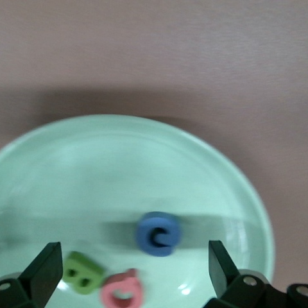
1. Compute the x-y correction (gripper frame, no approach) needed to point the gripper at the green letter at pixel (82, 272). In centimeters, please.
Left: 3.9 cm, down: 2.7 cm
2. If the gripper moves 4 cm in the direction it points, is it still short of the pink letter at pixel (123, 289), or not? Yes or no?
No
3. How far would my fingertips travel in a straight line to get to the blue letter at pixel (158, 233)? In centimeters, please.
Approximately 1.7 cm
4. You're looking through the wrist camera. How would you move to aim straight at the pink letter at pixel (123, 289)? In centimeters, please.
Left: 1.0 cm, down: 4.2 cm
